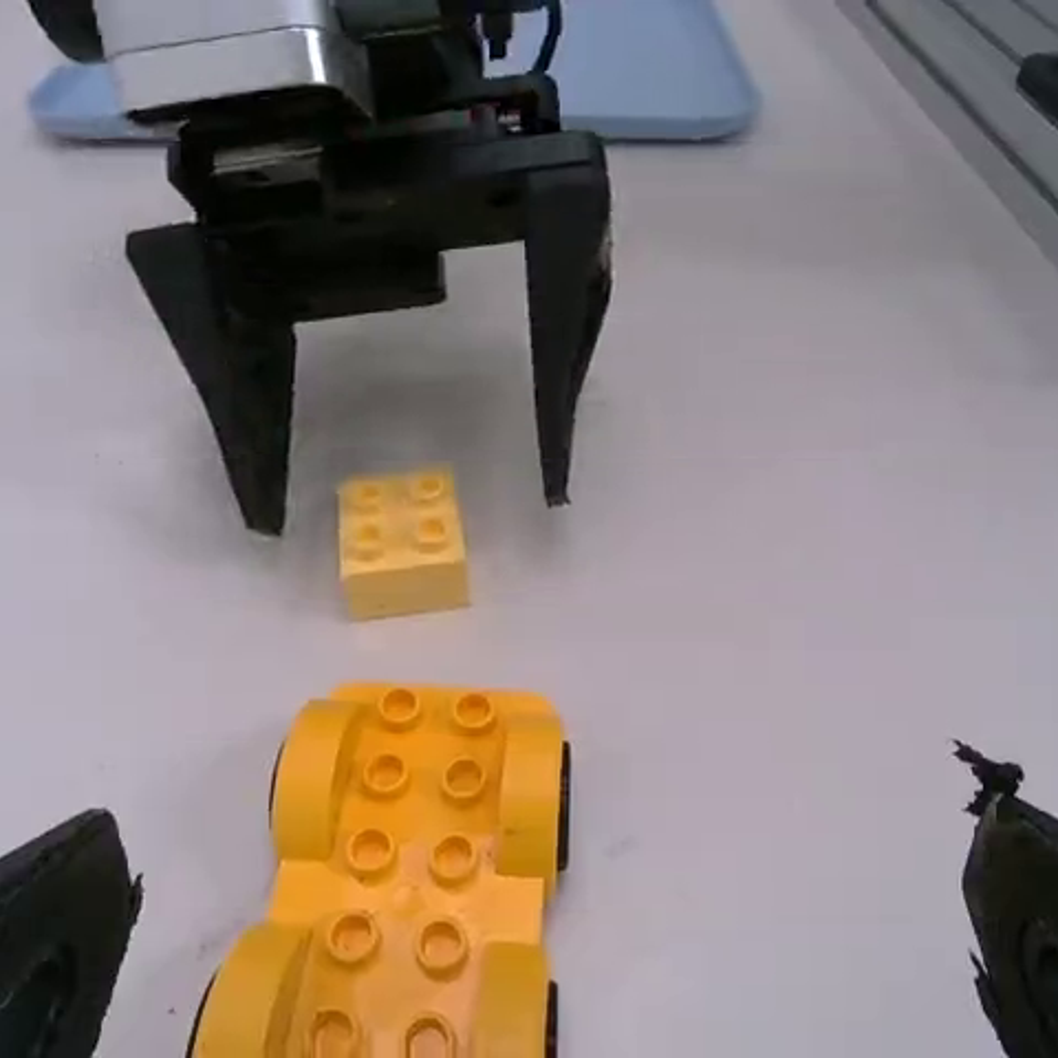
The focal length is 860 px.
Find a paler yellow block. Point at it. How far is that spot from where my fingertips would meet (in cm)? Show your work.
Where the fingertips would meet: at (547, 849), depth ≈ 9.5 cm
Paler yellow block: at (400, 523), depth ≈ 22.9 cm
Forward = object depth - fingertip depth = 22.9 - 9.5 = 13.4 cm
Right of the fingertips ≈ -3.9 cm
Down from the fingertips ≈ -3.8 cm
Straight-line distance = sqrt(forward^2 + right^2 + down^2) = sqrt(13.4^2 + (-3.9)^2 + (-3.8)^2) = 14.5 cm
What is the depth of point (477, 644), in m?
0.227
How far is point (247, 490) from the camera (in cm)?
22.1
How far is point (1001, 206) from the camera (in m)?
0.407
